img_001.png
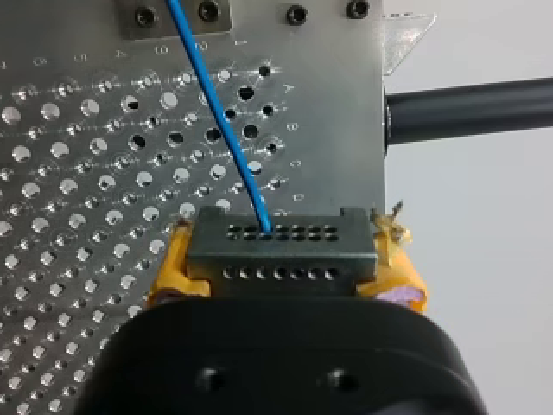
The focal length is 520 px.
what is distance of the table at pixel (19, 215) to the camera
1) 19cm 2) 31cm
2
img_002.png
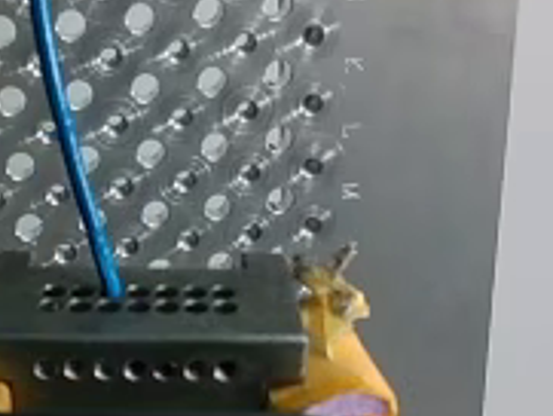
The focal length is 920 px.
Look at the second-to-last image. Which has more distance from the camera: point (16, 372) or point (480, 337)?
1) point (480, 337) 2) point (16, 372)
1
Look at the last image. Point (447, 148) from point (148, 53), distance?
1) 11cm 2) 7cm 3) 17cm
1
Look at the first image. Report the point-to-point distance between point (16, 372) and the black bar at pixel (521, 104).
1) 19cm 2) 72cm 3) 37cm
3
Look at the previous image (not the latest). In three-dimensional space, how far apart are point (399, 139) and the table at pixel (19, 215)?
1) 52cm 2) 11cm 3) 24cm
3
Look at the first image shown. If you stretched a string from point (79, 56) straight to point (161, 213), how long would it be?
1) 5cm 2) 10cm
2
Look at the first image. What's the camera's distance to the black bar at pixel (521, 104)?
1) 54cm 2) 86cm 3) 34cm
3
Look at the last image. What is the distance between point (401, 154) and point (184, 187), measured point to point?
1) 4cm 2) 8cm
2
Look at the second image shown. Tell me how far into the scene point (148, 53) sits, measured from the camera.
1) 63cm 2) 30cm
2
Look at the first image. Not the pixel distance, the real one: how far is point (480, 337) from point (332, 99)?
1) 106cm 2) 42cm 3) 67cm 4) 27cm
4
